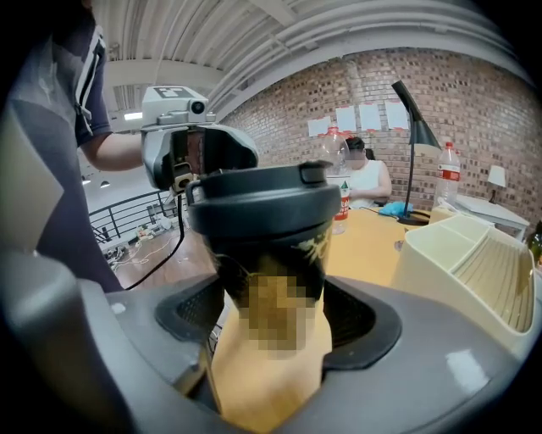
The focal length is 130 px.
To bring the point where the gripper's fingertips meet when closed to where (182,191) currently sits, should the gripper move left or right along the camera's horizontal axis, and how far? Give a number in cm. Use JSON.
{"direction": "left", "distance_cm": 13.2}

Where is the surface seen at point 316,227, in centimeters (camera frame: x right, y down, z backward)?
(1.9, 0.6, -5.5)

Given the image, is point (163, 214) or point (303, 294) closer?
point (303, 294)

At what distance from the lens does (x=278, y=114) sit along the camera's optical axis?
1605mm

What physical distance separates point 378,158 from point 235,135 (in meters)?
1.515

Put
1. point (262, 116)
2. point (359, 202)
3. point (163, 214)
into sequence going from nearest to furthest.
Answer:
point (359, 202)
point (262, 116)
point (163, 214)

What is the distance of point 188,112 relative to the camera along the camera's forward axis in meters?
0.121

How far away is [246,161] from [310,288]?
0.389 feet

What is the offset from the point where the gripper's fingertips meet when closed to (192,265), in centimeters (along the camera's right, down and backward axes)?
(-99.8, 59.5, -127.2)

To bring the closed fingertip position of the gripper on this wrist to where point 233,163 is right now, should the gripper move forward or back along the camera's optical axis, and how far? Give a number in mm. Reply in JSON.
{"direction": "forward", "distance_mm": 36}

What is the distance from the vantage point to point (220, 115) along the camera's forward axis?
7.942 ft

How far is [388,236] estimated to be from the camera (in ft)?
0.992

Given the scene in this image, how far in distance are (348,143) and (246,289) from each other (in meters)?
1.173

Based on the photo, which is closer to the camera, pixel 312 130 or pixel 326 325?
pixel 326 325

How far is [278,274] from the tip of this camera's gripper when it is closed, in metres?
0.056

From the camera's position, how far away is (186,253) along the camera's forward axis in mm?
1625

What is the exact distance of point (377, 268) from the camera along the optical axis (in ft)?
0.685

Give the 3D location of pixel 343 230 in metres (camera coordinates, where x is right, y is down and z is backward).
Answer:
(0.218, 0.054, -0.367)

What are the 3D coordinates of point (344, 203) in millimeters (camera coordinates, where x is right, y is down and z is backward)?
(200, -30, -333)

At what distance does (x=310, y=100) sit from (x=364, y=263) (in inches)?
72.92

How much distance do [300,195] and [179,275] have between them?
1.750m

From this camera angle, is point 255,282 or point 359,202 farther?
point 359,202

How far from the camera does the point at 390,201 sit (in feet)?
3.461

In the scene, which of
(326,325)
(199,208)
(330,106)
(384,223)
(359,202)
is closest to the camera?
(199,208)

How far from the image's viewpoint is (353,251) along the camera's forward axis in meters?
0.277

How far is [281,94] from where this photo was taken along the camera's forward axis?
1444 millimetres

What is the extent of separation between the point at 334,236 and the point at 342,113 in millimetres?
1508
